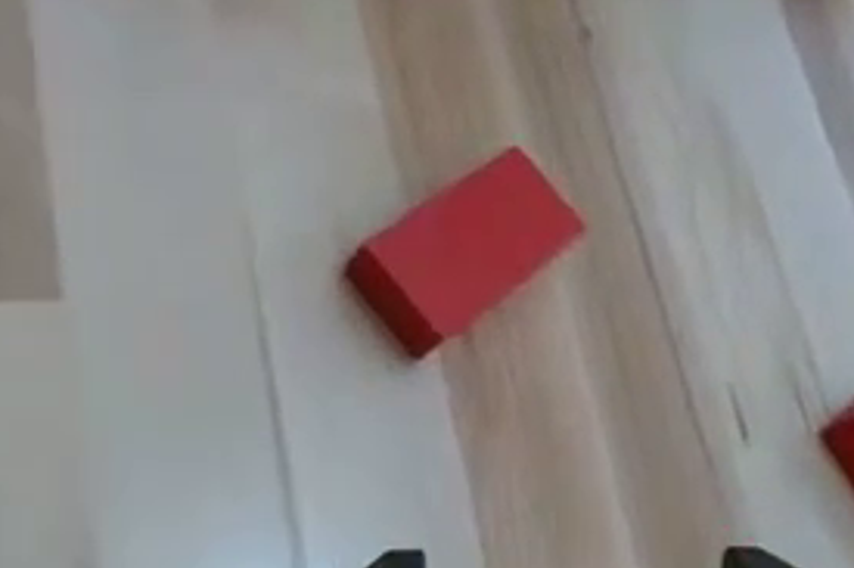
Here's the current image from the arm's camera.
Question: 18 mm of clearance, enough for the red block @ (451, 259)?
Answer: no

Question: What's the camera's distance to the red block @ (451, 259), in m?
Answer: ~0.247 m

